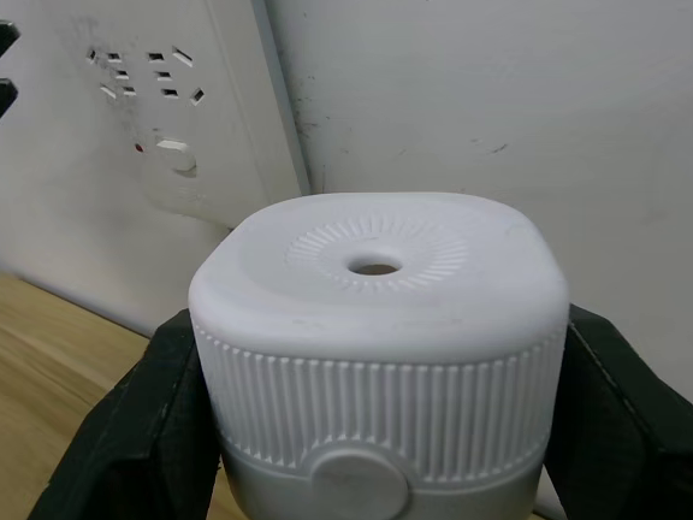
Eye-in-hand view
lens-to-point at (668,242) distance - 140 mm
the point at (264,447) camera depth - 66 mm
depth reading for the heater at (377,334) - 58 mm
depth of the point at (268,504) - 70 mm
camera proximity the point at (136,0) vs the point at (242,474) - The point at (242,474)
